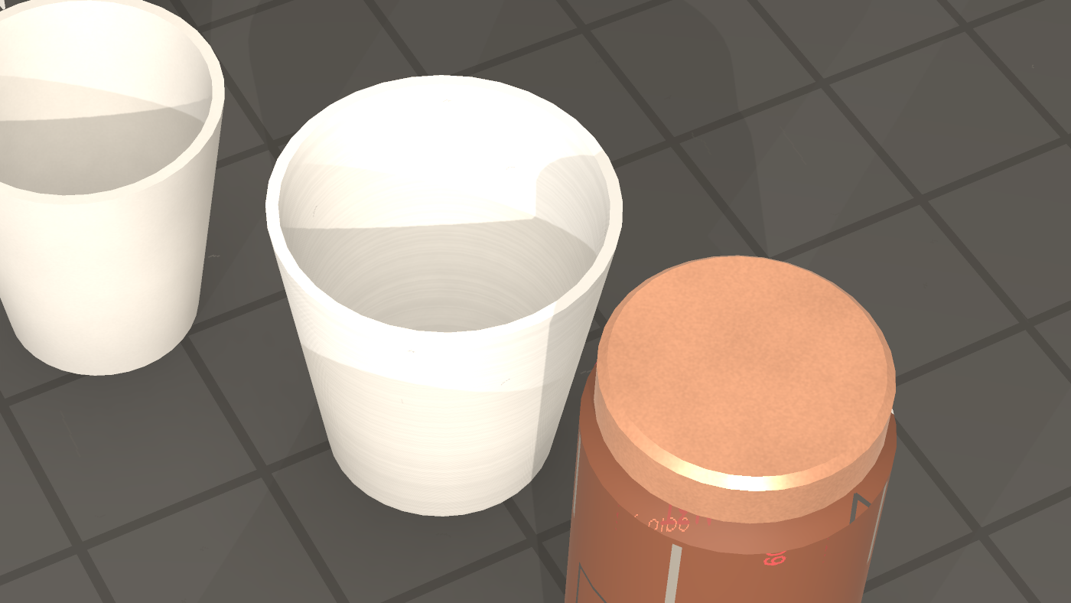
The jar at pixel (732, 441) lies at a distance from the spot at pixel (660, 568) of about 3.5 cm.
The segment joining the spot at pixel (72, 500) and the cup at pixel (447, 255) has a length of 11.4 cm.
Comparing how far the cup at pixel (447, 255) and the jar at pixel (732, 441) are from the camera, the farther is the cup.
Of the spot at pixel (536, 225) and the spot at pixel (660, 568), the one in front from the camera's view is the spot at pixel (660, 568).
The spot at pixel (158, 246) has a depth from the camera of 68.4 cm.
The spot at pixel (412, 517) is at a depth of 69.9 cm.
